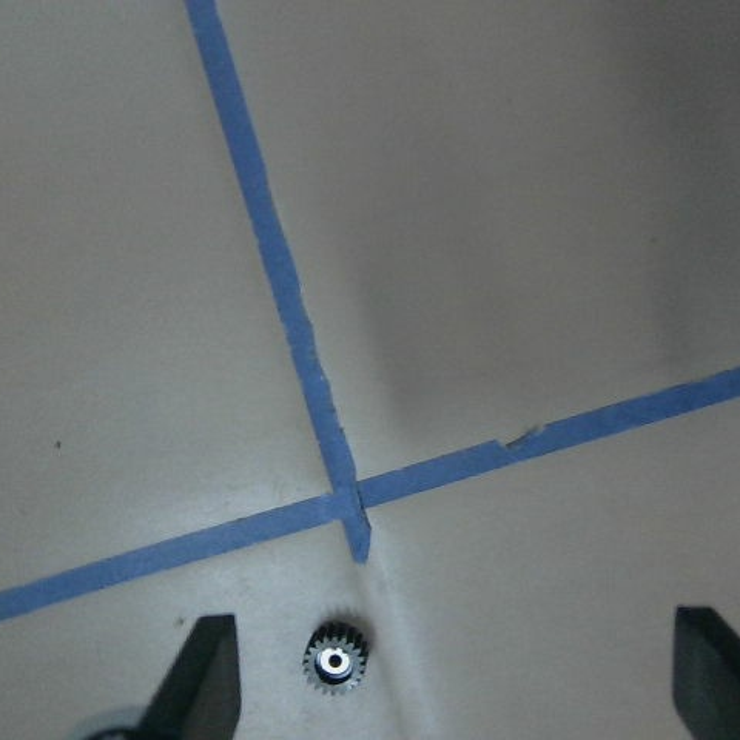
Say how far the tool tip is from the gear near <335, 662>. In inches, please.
The straight-line distance between the gripper tips and the gear near <335, 662> is 4.2 in.
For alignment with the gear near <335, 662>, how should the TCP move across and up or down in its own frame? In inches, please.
To center the gear near <335, 662> on the tool axis, the gripper moves 1.3 in left and 2.1 in down.
